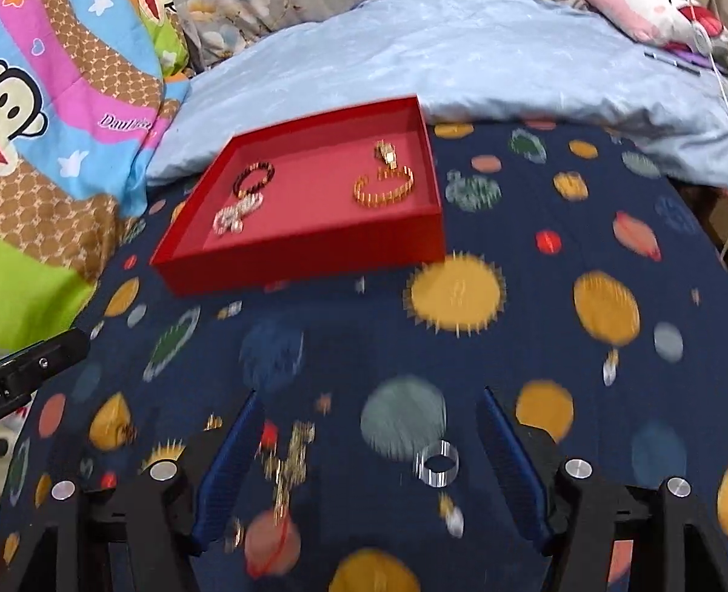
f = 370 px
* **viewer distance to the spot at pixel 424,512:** 17 centimetres
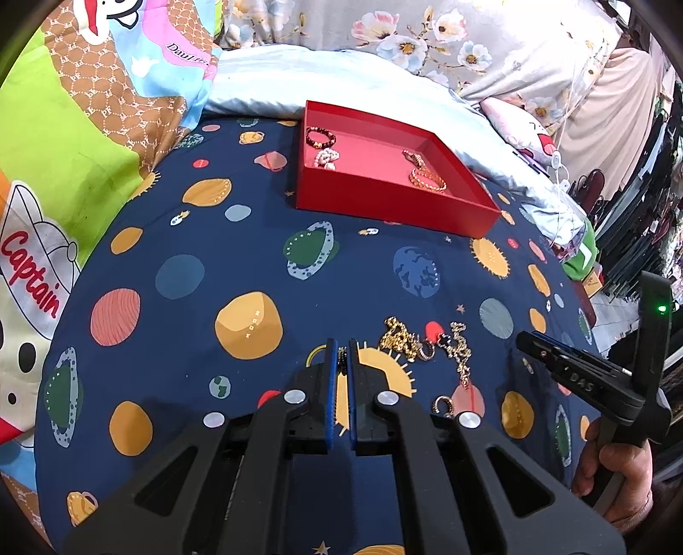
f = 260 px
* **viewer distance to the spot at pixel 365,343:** 18 centimetres
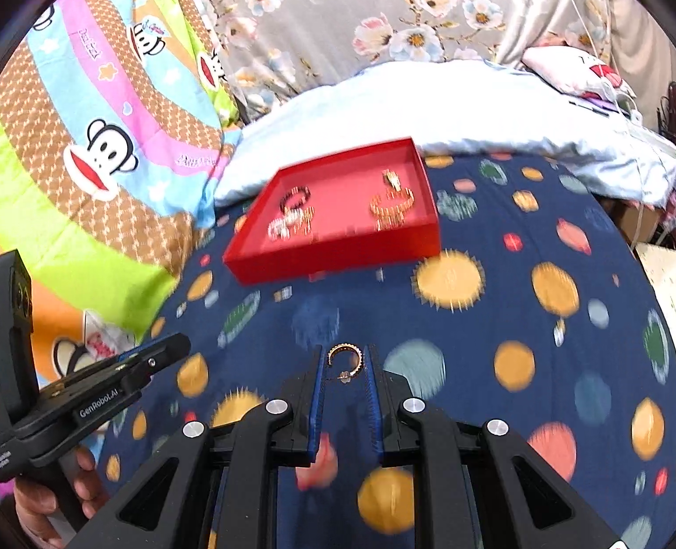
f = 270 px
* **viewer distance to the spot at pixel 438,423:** 7 centimetres
